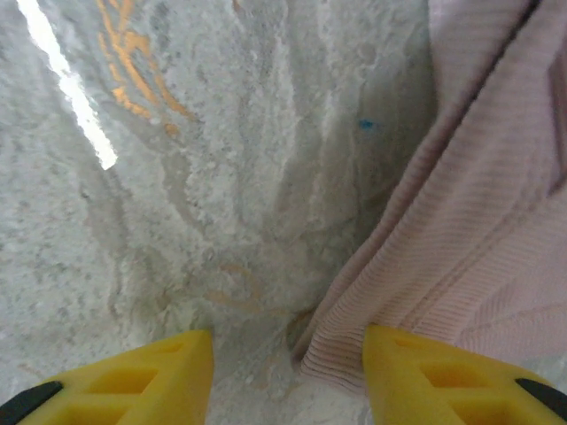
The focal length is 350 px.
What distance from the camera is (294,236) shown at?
85 mm

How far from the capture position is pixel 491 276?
92 mm

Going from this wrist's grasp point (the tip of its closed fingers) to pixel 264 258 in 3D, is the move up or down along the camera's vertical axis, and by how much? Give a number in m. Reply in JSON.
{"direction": "up", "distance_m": 0.024}

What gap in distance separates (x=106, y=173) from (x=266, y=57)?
4.0 centimetres

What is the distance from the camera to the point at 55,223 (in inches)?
2.94

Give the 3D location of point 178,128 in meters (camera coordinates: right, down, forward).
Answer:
(-0.021, -0.017, 0.070)

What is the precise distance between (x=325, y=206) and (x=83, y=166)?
5.3 centimetres

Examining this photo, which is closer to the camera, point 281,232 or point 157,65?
point 157,65

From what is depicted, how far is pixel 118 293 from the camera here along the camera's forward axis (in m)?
0.09

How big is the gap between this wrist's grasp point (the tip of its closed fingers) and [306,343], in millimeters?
10

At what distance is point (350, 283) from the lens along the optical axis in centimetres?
9.0

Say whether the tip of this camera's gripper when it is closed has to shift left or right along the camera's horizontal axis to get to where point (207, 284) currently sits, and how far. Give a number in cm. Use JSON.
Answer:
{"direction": "left", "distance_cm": 2.1}

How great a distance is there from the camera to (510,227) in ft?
0.29

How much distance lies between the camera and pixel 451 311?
97mm

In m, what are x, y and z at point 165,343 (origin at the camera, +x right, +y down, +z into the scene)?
(-0.028, 0.031, 0.081)

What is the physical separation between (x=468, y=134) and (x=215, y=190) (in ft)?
0.18

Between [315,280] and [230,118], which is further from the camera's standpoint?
[315,280]

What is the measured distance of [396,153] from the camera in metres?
0.08

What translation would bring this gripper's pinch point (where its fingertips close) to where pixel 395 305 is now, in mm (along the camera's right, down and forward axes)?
(29, -10, 0)

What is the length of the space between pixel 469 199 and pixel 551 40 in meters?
0.03

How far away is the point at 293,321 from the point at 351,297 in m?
0.02

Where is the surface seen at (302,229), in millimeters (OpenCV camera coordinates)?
(4, 4, 85)

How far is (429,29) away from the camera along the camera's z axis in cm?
6.8

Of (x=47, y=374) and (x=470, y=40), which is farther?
(x=47, y=374)

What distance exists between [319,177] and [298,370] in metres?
0.06
